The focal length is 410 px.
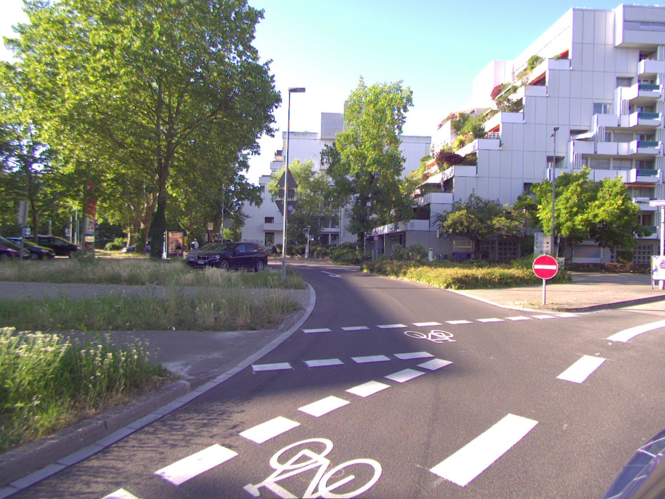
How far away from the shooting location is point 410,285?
51.4 ft

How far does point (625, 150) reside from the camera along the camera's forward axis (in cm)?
4267

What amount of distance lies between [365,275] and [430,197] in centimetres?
2417

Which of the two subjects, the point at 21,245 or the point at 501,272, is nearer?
the point at 501,272

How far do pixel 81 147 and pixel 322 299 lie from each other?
1989 centimetres

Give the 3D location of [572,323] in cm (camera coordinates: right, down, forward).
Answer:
(461, 137, 811)

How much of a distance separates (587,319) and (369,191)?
101 ft

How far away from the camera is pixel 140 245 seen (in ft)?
145

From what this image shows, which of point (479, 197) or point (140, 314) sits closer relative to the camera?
point (140, 314)

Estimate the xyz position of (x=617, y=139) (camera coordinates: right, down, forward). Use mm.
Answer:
(28892, -10766, 42582)

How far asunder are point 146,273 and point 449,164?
36.4 m

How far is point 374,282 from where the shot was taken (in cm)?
1630

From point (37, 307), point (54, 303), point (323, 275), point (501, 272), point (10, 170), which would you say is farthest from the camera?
point (10, 170)

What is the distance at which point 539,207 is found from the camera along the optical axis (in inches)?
1625

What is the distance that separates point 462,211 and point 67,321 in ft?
105

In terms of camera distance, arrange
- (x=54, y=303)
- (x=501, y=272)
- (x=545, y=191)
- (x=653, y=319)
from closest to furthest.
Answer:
(x=54, y=303) < (x=653, y=319) < (x=501, y=272) < (x=545, y=191)

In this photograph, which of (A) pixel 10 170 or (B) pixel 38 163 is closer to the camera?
(B) pixel 38 163

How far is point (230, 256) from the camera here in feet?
70.3

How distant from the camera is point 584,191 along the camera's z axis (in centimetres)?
3539

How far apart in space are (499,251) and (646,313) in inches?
1366

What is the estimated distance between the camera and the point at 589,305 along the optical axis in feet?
33.3

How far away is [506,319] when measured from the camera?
334 inches

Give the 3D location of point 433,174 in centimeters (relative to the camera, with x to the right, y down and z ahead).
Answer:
(1205, -870, 4971)
